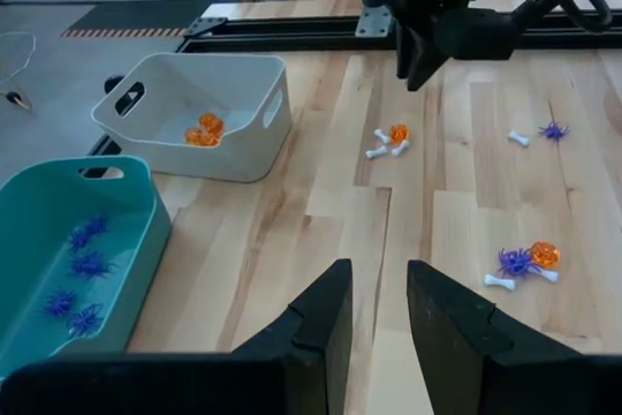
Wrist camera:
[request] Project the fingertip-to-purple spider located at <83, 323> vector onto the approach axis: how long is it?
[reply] 0.18 m
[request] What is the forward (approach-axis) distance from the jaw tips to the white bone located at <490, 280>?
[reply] 0.19 m
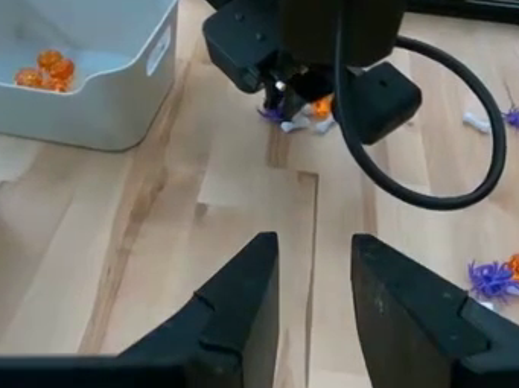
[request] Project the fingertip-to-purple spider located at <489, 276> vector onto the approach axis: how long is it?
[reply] 0.18 m
